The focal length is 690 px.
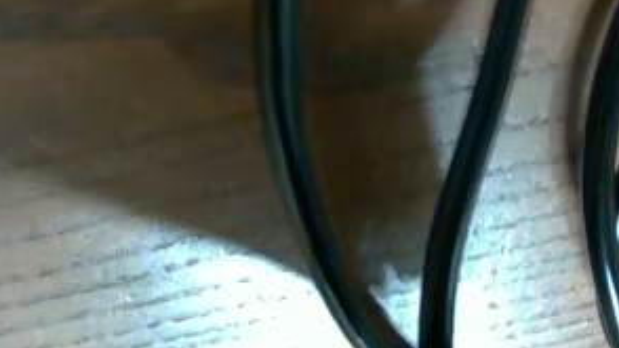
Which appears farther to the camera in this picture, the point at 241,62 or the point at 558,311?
the point at 558,311

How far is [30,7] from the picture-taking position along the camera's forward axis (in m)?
0.081

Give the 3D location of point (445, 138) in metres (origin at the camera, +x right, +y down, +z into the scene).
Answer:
(0.019, -0.005, 0.093)

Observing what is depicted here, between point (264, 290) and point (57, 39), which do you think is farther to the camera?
point (264, 290)

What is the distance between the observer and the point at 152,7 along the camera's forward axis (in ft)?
0.266

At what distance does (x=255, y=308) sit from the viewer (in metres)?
0.105

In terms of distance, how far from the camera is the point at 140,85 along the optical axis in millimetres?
86

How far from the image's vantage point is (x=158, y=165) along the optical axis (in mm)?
92

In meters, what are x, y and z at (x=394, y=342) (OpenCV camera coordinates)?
(0.014, 0.026, 0.107)

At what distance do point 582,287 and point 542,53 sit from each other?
0.145 feet

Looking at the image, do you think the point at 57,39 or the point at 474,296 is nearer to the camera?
the point at 57,39

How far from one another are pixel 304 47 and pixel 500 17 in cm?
2.4

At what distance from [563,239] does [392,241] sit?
1.10 inches

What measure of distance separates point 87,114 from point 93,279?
2.5 centimetres

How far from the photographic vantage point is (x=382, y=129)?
0.091m

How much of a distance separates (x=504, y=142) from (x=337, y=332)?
0.040 meters

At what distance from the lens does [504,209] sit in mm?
100

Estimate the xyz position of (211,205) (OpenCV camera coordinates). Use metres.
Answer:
(-0.012, 0.004, 0.095)

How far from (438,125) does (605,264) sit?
0.112 ft

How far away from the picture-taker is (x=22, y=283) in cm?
10.0

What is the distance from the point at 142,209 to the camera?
9.5cm
